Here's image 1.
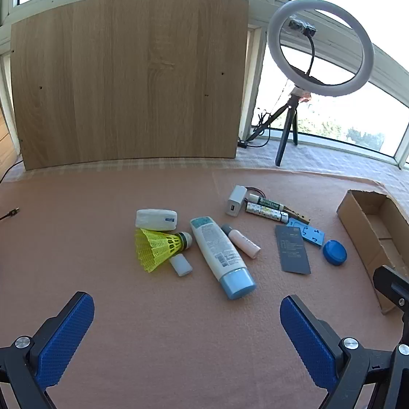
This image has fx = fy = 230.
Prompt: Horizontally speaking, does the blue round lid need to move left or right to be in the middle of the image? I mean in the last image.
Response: Left

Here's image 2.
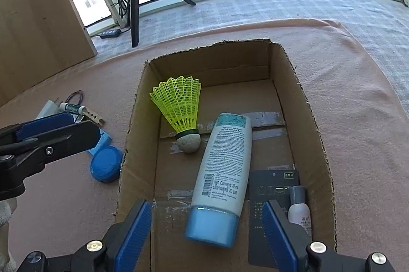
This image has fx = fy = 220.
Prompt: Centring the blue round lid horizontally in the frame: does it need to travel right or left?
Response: Right

